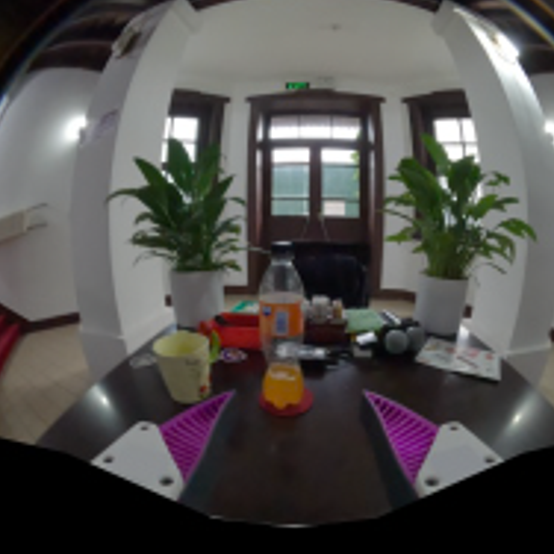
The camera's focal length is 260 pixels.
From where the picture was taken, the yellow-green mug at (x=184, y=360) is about 13.6 in away.
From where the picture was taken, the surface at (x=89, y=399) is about 13.0 in away.
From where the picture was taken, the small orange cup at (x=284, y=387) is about 13.7 in away.
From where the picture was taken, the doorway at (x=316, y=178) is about 141.3 in away.
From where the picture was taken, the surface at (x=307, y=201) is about 145.2 in away.
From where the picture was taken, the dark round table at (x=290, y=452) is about 10.6 in away.
